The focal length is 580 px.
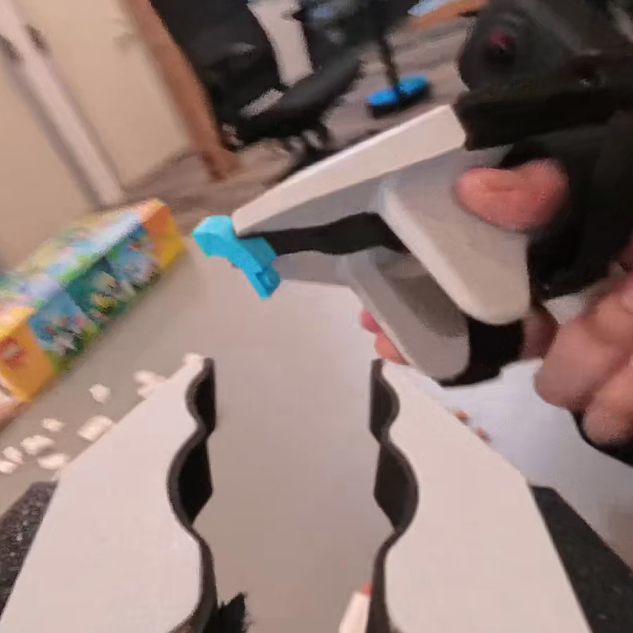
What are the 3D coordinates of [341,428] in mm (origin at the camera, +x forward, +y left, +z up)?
(311, -14, -66)

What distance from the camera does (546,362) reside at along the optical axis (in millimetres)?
185

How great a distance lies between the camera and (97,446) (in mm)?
97

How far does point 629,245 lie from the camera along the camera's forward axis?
18.0 centimetres

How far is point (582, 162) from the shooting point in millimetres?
160

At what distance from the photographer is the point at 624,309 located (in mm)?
169

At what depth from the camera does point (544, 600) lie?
0.230ft

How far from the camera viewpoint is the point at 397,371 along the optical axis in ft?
0.412

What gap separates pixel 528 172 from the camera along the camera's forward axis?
0.165 metres

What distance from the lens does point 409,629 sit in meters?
0.065
